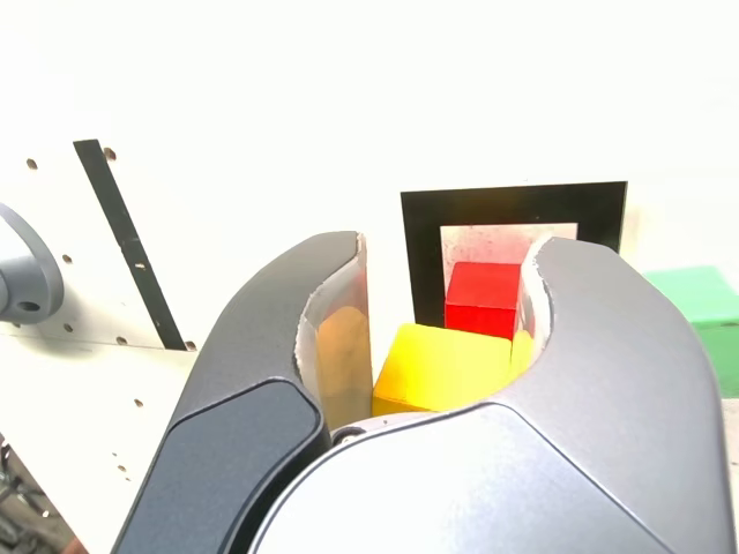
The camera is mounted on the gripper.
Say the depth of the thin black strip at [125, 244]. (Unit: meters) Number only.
0.286
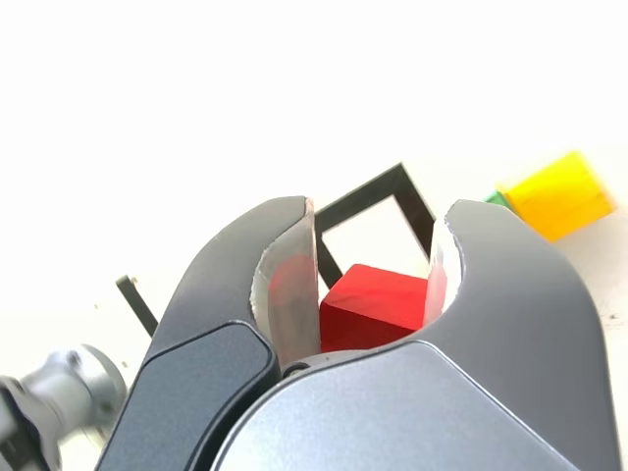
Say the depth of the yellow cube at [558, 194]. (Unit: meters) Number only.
0.206
